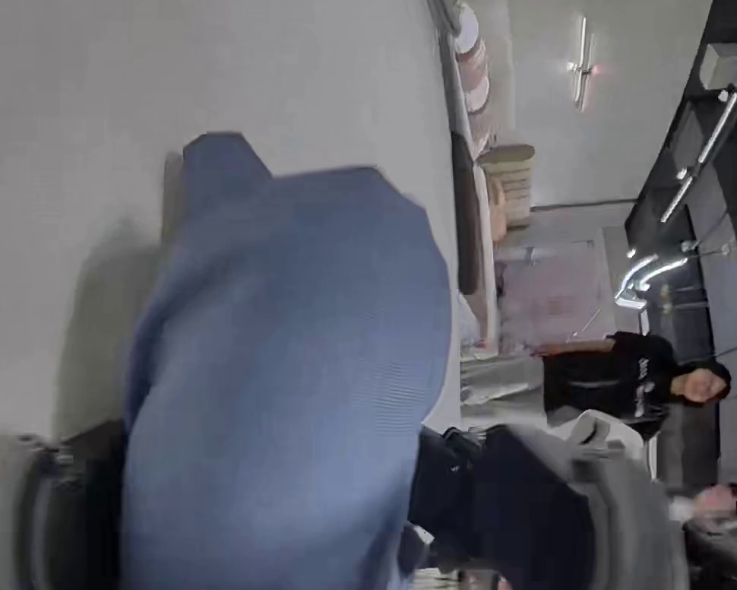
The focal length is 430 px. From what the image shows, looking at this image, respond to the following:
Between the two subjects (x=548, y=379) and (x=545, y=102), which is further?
(x=545, y=102)

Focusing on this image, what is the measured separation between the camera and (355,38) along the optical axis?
1.050ft

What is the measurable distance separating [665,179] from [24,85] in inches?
237.08

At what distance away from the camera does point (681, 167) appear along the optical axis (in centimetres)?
406.1

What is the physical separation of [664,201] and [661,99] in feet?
5.424

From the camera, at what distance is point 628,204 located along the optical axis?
5.407 m

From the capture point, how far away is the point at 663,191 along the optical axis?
4602mm

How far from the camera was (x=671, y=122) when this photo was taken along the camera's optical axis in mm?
3713

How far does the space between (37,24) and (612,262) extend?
7.036 meters

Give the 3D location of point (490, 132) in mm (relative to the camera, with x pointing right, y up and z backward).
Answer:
(1161, 1478, -3731)

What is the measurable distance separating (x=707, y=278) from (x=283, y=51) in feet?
17.635

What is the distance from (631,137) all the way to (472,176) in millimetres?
3313

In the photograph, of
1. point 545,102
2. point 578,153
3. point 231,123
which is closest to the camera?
point 231,123

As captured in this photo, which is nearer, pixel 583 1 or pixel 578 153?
pixel 583 1

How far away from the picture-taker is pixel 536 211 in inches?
225.80

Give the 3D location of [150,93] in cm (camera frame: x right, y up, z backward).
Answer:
(-6.8, 6.2, -11.2)

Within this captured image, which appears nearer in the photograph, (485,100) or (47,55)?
(47,55)

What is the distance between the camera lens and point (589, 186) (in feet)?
16.698

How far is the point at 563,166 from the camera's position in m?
4.684

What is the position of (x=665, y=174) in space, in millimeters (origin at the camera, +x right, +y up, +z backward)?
(3752, 1364, -4468)

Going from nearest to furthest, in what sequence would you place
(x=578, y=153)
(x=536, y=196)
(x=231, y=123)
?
(x=231, y=123), (x=578, y=153), (x=536, y=196)

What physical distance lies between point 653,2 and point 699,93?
1481 mm

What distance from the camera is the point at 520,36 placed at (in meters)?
2.949
